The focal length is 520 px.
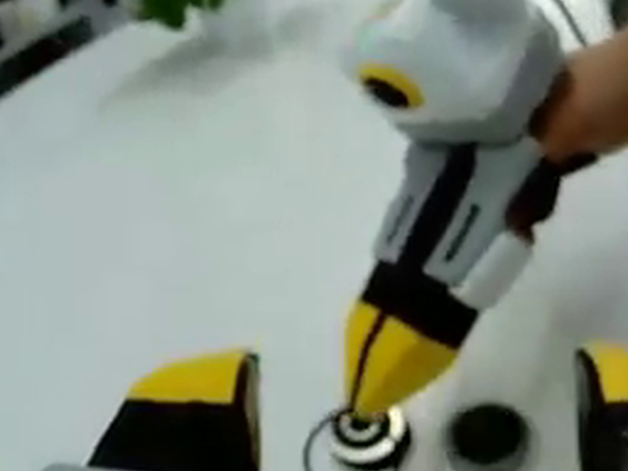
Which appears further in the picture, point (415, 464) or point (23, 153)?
point (23, 153)

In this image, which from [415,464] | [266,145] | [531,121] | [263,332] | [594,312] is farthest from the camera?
[266,145]

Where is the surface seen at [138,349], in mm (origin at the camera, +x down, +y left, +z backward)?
(87, 128, -360)

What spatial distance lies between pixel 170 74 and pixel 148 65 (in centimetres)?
12.1

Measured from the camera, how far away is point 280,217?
445 mm

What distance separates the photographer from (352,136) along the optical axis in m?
0.52

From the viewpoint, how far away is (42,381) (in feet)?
1.15

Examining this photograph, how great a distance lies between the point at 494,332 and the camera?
11.82 inches

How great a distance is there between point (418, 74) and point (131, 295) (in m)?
0.32

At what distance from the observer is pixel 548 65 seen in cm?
18.2

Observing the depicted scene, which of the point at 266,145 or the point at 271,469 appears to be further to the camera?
the point at 266,145

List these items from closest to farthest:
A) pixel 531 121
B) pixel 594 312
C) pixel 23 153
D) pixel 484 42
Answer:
pixel 484 42 → pixel 531 121 → pixel 594 312 → pixel 23 153

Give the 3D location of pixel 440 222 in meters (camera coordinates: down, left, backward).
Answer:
(-0.005, -0.056, -0.228)

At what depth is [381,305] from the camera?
8.95 inches

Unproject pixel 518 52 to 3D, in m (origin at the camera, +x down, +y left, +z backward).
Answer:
(-0.066, -0.075, -0.172)

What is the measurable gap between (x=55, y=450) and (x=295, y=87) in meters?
0.52

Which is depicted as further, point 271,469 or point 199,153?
point 199,153

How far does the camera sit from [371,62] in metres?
0.19

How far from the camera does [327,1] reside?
976 millimetres

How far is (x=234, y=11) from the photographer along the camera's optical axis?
785 millimetres

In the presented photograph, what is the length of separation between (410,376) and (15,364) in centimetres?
33.3

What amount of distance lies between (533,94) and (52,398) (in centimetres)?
36.4

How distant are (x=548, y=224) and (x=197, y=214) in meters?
0.30
